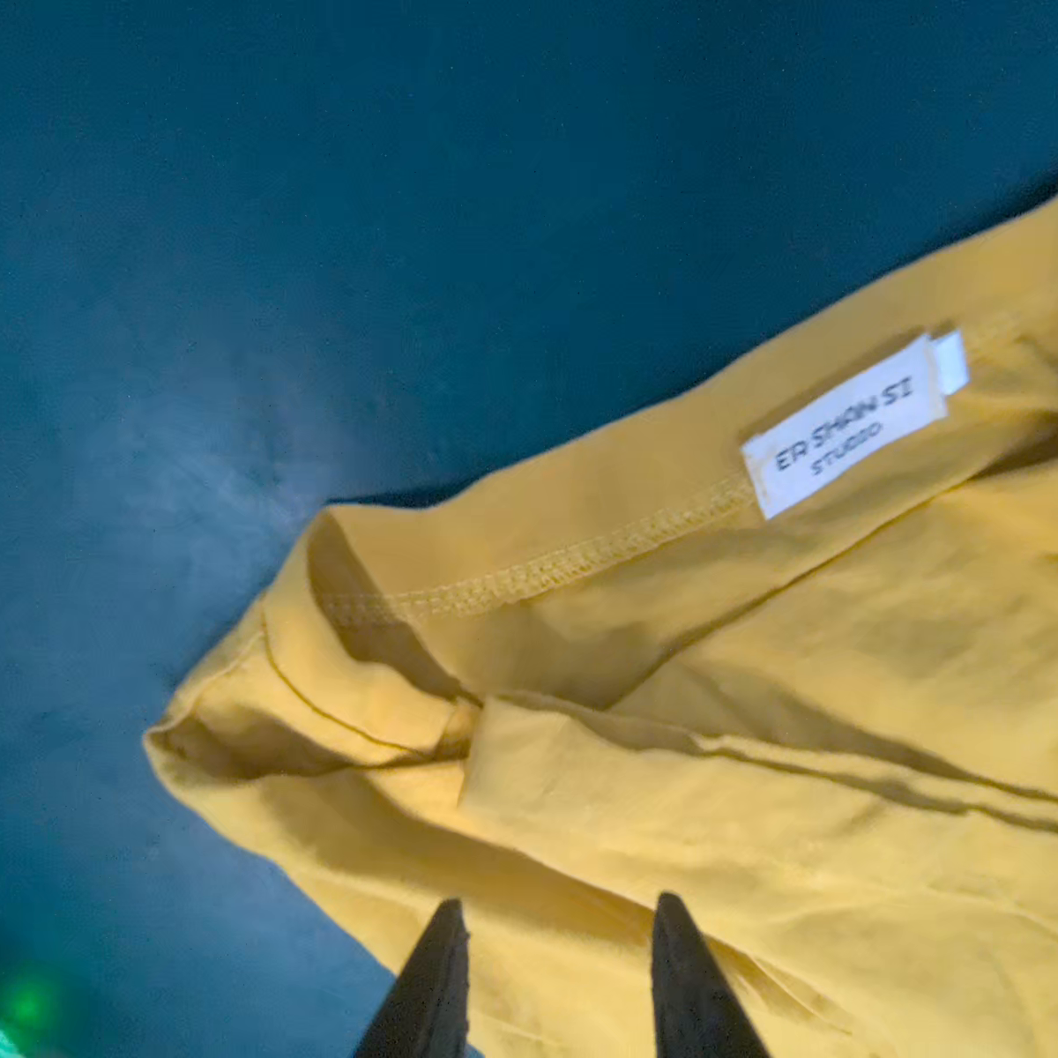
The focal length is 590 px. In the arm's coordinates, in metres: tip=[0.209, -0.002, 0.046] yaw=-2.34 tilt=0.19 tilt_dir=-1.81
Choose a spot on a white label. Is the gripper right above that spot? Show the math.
White label: at (883, 402)
Spot straight below the gripper: (531, 750)
Offset right in the picture ≈ 0.072 m
Offset up in the picture ≈ 0.064 m
Picture right, in the arm's axes = (cos(yaw), sin(yaw)) = (cos(-2.34), sin(-2.34)) = (-0.696, -0.718)
Picture up, in the arm's axes = (-sin(yaw), cos(yaw)) = (0.718, -0.696)
Move = offset right * picture right + offset up * picture up = 0.072 * (-0.696, -0.718) + 0.064 * (0.718, -0.696) = (-0.004, -0.096) m
New position = tip + move = (0.209, -0.002) + (-0.004, -0.096) = (0.205, -0.098) m
Length of the move = sqrt((-0.004)^2 + (-0.096)^2) = 0.096 m
Lined up (within 0.02 m)? 0.096 >= 0.02, so no
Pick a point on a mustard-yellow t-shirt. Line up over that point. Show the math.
Mustard-yellow t-shirt: at (984, 721)
Spot straight below the gripper: (531, 750)
Offset right in the picture ≈ 0.103 m
Offset up in the picture ≈ -0.002 m
Picture right, in the arm's axes = (cos(yaw), sin(yaw)) = (cos(-2.34), sin(-2.34)) = (-0.696, -0.718)
Picture up, in the arm's axes = (-sin(yaw), cos(yaw)) = (0.718, -0.696)
Move = offset right * picture right + offset up * picture up = 0.103 * (-0.696, -0.718) + (-0.002) * (0.718, -0.696) = (-0.073, -0.073) m
New position = tip + move = (0.209, -0.002) + (-0.073, -0.073) = (0.136, -0.075) m
Length of the move = sqrt((-0.073)^2 + (-0.073)^2) = 0.103 m
Lined up to begin with (within 0.02 m)? 0.103 >= 0.02, so no
